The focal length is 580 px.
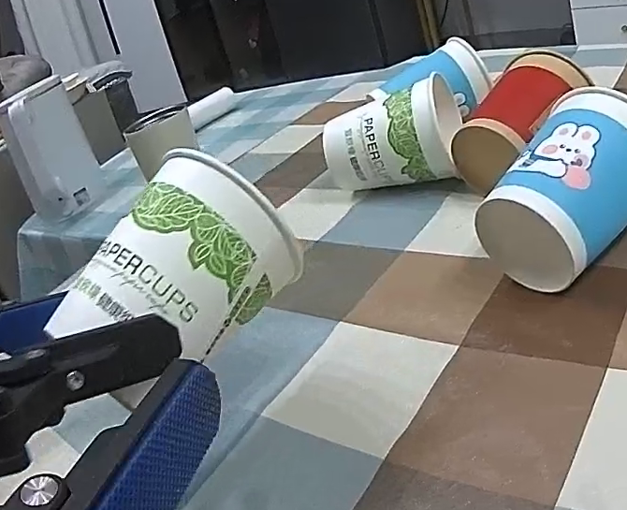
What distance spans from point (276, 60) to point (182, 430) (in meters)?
3.114

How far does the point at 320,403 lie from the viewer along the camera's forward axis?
24.1 centimetres

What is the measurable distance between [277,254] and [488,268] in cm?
12.2

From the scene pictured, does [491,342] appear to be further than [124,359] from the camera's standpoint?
Yes

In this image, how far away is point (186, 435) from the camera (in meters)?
0.109

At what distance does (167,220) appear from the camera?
0.665 feet

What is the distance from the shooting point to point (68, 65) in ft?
11.375

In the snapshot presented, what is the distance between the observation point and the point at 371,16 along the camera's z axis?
2.416 meters

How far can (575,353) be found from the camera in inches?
8.27

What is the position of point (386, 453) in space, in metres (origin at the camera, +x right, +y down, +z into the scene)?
(0.025, 0.074, 0.205)

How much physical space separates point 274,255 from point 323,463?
81mm

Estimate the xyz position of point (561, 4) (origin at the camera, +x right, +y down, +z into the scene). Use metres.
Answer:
(1.000, -1.052, 2.064)

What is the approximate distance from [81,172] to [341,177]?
2.346 ft

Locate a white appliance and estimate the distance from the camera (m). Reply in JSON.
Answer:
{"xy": [46, 157], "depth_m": 0.886}

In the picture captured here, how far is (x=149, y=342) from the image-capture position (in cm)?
17.9

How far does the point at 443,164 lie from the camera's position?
1.166 feet

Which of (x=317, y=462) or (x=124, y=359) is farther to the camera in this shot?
(x=317, y=462)

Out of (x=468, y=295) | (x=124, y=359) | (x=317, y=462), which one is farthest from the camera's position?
(x=468, y=295)
